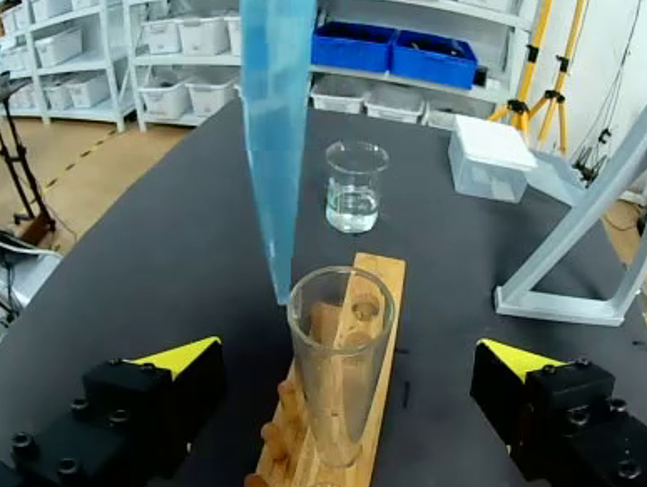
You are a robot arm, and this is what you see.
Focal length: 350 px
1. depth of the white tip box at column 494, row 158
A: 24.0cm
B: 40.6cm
B
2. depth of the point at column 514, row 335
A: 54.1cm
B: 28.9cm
B
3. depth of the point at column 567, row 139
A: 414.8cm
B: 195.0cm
B
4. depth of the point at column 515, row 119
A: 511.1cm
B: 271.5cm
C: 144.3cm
C
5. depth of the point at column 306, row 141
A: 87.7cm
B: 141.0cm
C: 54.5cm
C
